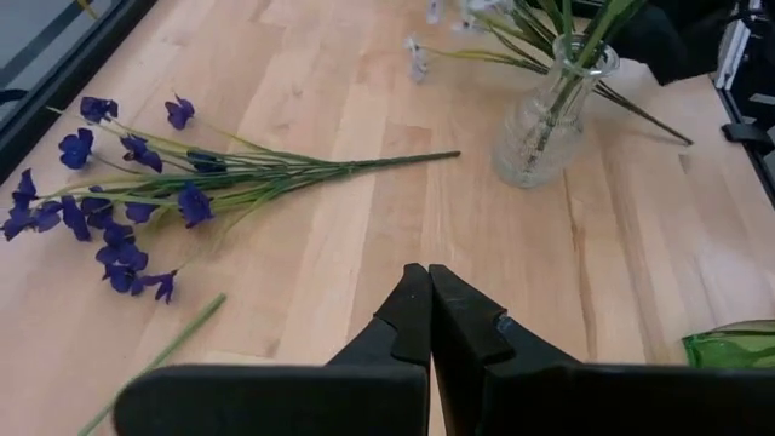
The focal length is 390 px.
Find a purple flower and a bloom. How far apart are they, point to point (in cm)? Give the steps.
Purple flower: at (182, 110), depth ~ 36.1 cm
Bloom: at (191, 199), depth ~ 29.9 cm
Difference in the image plane ~ 9.5 cm
Depth difference = 36.1 - 29.9 = 6.2 cm
Total distance = sqrt(difference in the image plane**2 + depth difference**2) = sqrt(9.5**2 + 6.2**2) = 11.3 cm
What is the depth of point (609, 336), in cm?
31.3
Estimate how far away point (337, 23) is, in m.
0.489
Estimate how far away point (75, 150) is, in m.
0.318
